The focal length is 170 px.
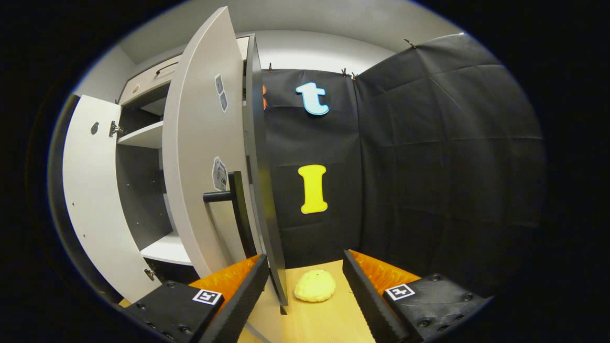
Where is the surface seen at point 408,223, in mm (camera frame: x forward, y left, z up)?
(741, -560, -306)

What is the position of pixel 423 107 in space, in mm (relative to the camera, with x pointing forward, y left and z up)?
(628, -587, 367)

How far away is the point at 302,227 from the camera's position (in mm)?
1021

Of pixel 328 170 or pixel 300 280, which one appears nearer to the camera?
pixel 300 280

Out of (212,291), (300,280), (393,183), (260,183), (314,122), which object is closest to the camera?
(212,291)

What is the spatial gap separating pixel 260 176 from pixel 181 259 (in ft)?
1.33

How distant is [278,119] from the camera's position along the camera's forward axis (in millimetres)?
1003

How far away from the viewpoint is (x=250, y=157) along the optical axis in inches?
13.34

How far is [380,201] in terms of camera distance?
3.147ft

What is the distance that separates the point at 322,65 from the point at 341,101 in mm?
438

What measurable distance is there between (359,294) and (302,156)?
97.5 centimetres

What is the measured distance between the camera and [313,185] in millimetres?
1041

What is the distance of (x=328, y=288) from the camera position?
515mm

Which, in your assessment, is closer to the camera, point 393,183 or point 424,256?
point 424,256

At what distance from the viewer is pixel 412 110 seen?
69.4 cm

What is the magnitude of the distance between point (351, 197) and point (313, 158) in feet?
1.30

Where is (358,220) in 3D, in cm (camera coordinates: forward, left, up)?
(111.3, -38.7, -39.5)

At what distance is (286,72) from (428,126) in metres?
1.02

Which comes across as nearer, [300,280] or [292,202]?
[300,280]

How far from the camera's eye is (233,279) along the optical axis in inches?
3.40

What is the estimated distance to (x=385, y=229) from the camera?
900 mm

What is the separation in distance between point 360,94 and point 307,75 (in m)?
0.43

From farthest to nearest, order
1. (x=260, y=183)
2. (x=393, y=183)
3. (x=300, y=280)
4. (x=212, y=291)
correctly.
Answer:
(x=393, y=183) > (x=300, y=280) > (x=260, y=183) > (x=212, y=291)
